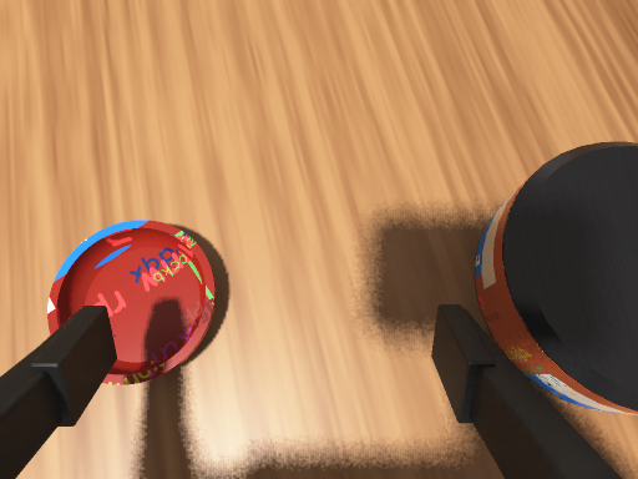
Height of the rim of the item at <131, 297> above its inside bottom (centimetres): 0.9
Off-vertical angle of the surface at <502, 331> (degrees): 0
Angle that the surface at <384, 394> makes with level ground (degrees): 0
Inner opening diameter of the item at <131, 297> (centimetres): 5.0
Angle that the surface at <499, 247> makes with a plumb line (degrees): 2
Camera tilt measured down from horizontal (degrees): 72
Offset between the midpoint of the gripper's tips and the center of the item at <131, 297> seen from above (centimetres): 5.3
